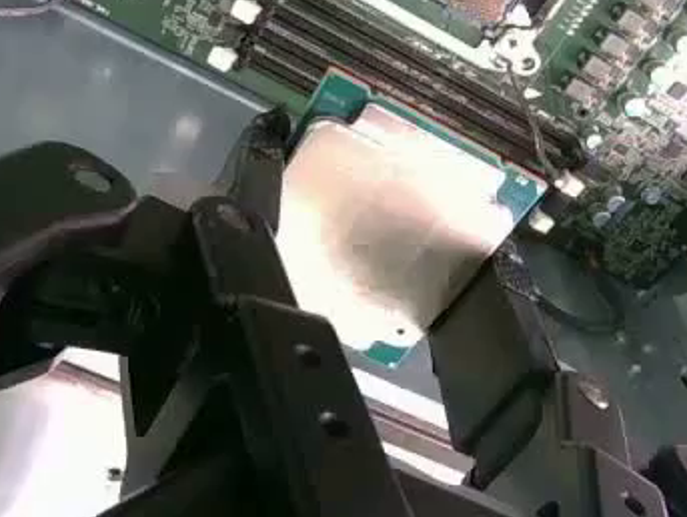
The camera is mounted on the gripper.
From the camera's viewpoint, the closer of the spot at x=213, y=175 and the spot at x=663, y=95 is the spot at x=213, y=175.
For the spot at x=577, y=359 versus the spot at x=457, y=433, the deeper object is the spot at x=577, y=359.
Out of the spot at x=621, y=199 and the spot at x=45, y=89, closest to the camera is the spot at x=45, y=89.
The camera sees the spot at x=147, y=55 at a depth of 30.4 centimeters.
